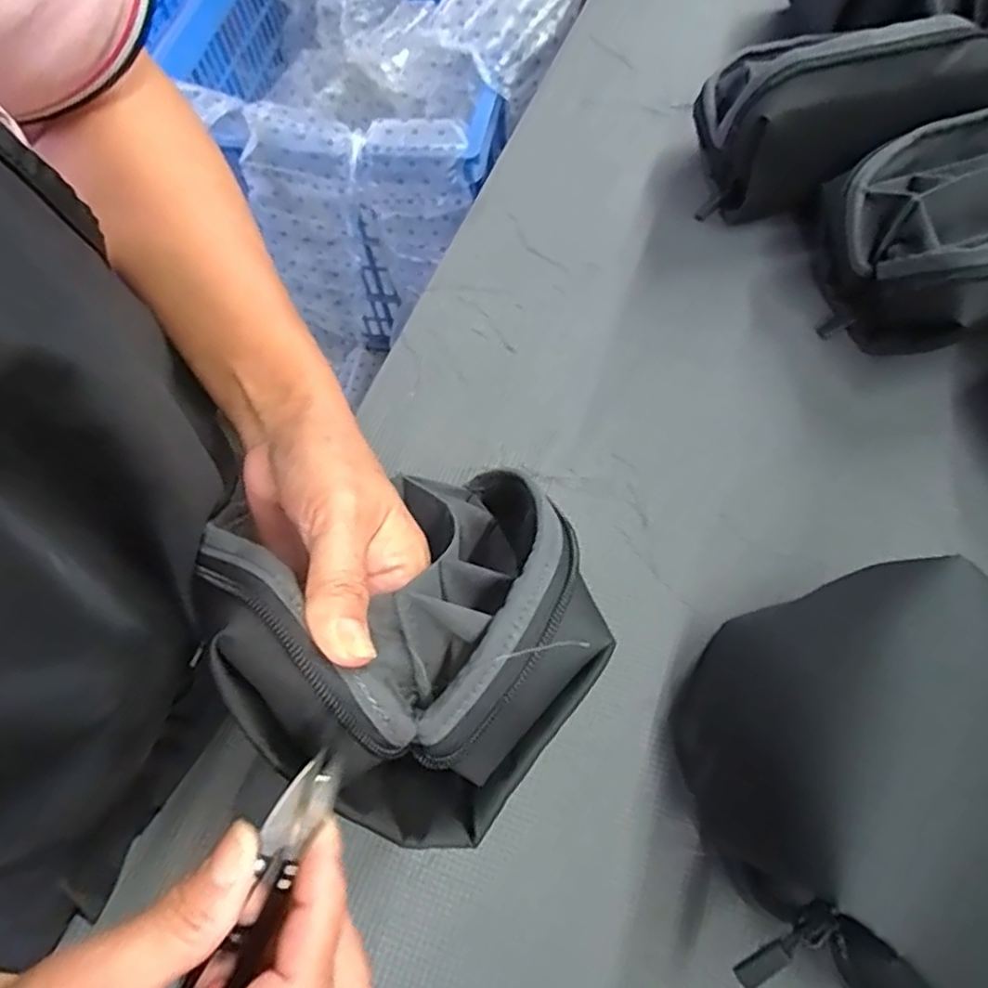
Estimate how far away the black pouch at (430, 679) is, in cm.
24.1
